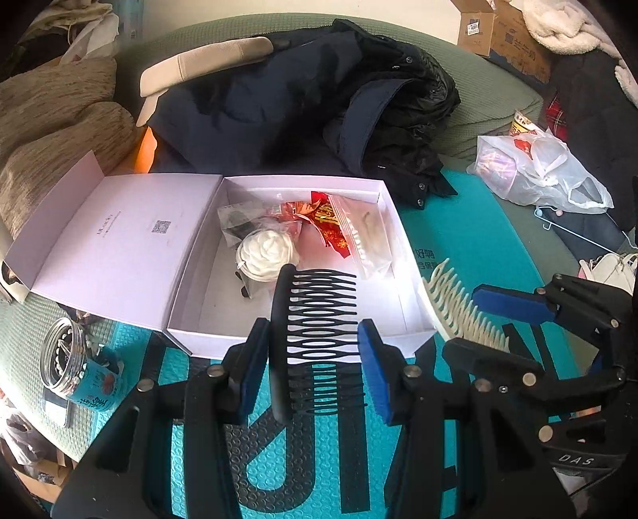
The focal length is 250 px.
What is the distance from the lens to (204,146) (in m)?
0.265

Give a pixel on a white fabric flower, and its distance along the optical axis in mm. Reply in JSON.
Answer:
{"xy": [267, 252], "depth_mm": 256}

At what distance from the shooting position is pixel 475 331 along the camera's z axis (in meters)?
0.117

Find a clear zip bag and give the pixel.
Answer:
(367, 236)

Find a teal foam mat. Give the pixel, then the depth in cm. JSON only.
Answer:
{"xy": [479, 240], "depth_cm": 34.1}

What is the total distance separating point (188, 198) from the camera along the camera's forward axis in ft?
0.871

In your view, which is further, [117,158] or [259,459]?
[117,158]

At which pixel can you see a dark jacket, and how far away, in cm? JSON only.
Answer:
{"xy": [319, 112], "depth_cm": 29.3}

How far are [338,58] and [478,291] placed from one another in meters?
0.314

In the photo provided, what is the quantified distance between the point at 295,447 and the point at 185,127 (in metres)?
0.373

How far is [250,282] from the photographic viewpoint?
0.259 m

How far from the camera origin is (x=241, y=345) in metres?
0.095

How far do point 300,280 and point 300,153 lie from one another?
255mm

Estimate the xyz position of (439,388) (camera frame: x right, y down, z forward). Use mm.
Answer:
(42, 44, 66)

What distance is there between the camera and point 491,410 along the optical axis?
2.00 inches

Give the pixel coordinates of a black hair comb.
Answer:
[319, 339]

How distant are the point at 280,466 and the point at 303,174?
0.343 metres

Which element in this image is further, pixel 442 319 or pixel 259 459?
pixel 259 459

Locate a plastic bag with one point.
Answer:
(534, 172)

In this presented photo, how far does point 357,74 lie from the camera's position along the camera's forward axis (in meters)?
0.275

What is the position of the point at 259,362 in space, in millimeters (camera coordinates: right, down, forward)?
(-23, 43, 93)

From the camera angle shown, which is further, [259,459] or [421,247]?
[421,247]

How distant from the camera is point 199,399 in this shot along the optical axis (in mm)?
61
